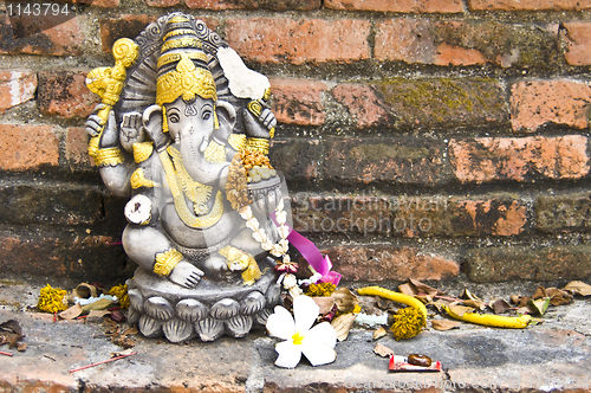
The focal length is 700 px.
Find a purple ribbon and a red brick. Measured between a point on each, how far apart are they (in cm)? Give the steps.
Purple ribbon: pixel (311, 255), depth ≈ 78.5 cm
Red brick: pixel (465, 44), depth ≈ 82.7 cm
Gap across the image ≈ 30.5 cm
Depth gap = 82.7 − 78.5 = 4.2 cm
Distance = √(gap across the image² + depth gap²) = √(30.5² + 4.2²) = 30.8 cm
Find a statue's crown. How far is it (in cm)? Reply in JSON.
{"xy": [182, 64], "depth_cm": 69.7}
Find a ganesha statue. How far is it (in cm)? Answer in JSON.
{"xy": [190, 179], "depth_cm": 71.8}
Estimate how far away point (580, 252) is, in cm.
83.4
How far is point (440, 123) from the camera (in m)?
0.82
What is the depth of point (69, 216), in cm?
80.9
